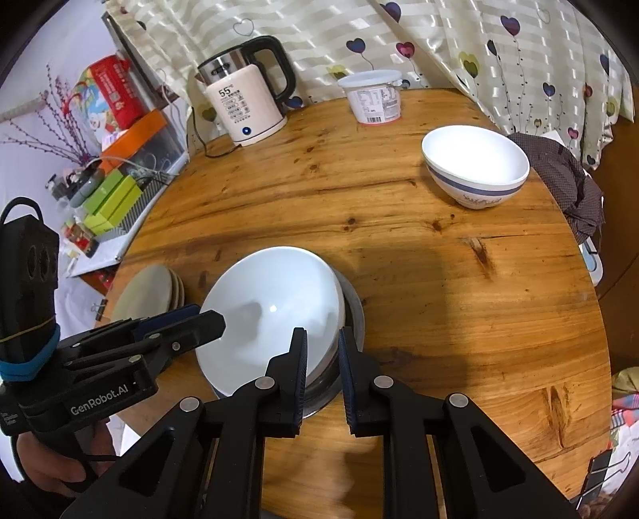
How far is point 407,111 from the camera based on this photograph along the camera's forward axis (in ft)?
1.264

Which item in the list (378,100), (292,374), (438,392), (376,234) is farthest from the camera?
(378,100)

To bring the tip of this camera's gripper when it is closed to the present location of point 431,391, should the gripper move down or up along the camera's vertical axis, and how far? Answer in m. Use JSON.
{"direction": "down", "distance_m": 0.049}

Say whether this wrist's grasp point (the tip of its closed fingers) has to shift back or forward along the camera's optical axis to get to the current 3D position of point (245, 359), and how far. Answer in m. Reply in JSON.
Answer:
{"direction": "forward", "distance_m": 0.036}

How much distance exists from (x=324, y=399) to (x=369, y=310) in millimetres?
89

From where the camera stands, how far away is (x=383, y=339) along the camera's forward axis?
18.1cm

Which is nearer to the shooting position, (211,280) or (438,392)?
(438,392)

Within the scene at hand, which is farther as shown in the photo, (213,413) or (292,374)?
(292,374)

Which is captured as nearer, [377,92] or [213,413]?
[213,413]

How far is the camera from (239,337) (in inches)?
6.91

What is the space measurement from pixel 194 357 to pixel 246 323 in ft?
0.339

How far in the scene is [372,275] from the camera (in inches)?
8.48

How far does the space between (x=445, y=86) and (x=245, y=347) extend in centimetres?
71.6

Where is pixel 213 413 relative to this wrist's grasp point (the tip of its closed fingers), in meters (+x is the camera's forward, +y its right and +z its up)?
(-0.066, -0.035, -0.009)

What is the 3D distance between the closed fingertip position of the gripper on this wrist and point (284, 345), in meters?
0.052

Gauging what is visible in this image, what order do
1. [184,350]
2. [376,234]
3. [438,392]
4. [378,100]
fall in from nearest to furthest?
[184,350], [438,392], [376,234], [378,100]

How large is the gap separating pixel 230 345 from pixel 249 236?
16.7 centimetres

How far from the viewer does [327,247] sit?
0.823 ft

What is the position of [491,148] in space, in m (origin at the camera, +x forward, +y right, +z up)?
(0.193, 0.187, 0.133)

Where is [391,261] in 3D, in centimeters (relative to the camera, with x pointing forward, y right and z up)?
(21.7, 6.6, 0.9)

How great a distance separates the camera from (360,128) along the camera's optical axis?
38.6 centimetres

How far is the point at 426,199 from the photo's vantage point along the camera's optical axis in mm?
245

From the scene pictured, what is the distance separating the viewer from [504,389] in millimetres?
125

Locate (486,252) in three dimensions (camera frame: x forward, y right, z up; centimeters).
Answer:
(18.8, 15.4, 1.7)

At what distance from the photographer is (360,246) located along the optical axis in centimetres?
23.7

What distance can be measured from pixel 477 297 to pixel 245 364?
0.188m

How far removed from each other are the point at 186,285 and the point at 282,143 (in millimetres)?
327
